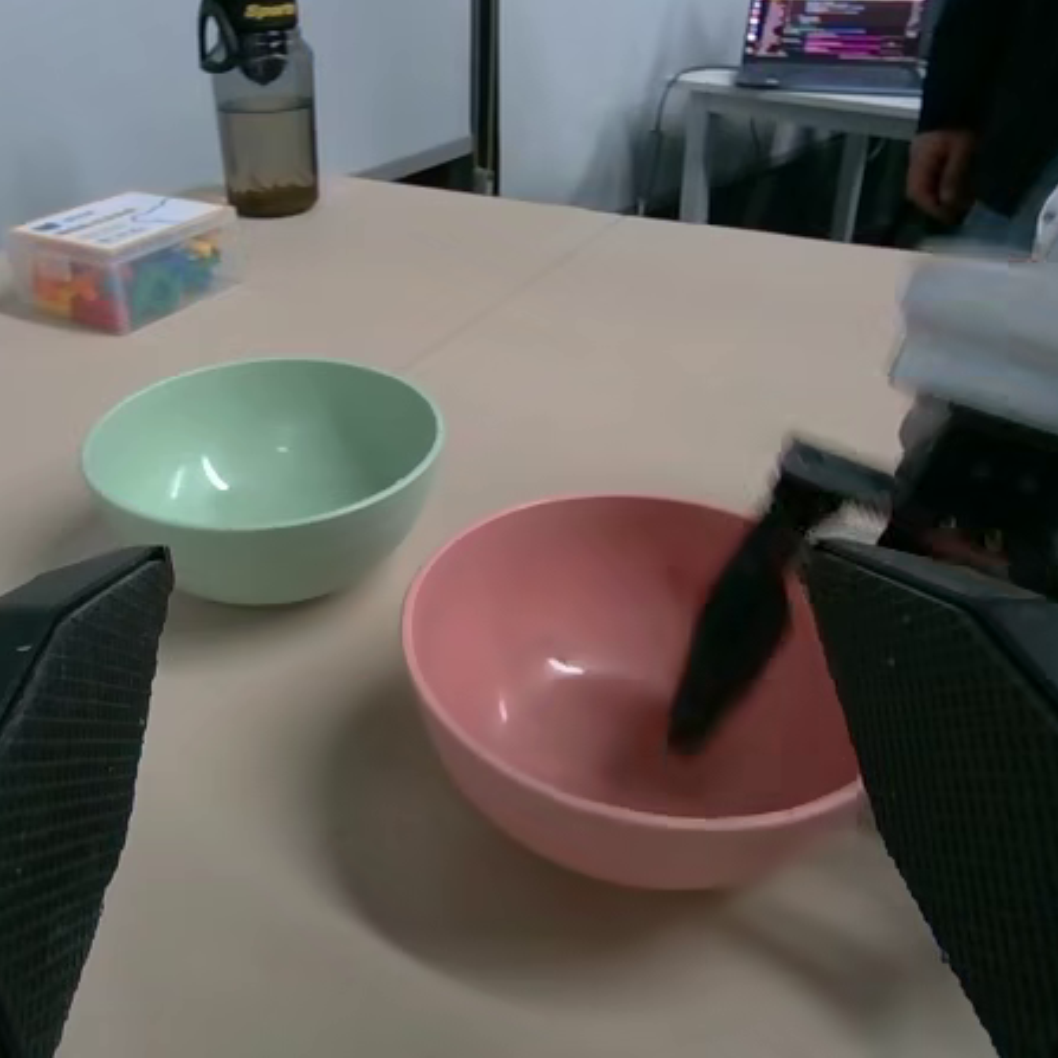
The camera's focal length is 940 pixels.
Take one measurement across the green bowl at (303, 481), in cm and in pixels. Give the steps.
Physical size ~ 12.1 cm
Opposite edges: (88, 481), (427, 481)
Size in the image = 427 - 88 = 339 px
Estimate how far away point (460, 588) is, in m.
0.279
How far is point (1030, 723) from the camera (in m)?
0.067
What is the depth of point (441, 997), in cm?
21.7
